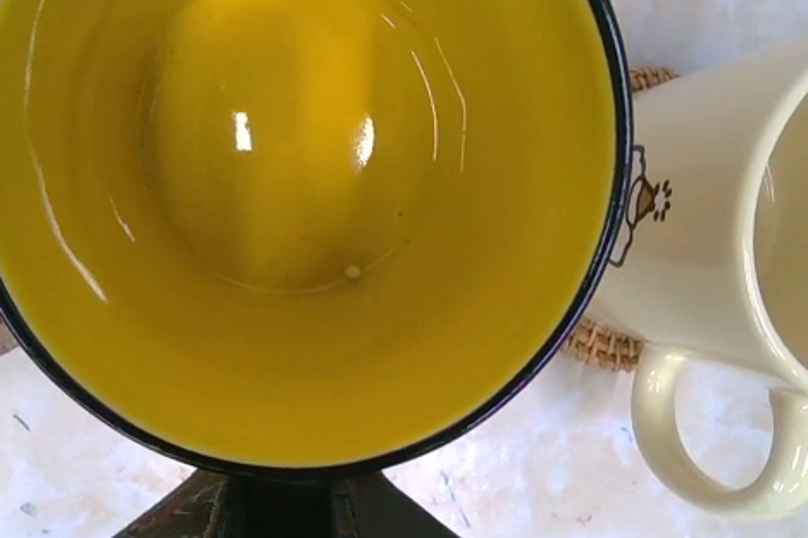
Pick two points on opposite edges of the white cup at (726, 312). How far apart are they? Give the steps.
Actual size ~ 10.6 cm
Opposite edges: (726, 66), (726, 512)
Apparent size = 512 - 66 = 446 px
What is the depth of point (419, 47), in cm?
11.7
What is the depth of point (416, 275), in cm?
12.2
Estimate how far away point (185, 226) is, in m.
0.13
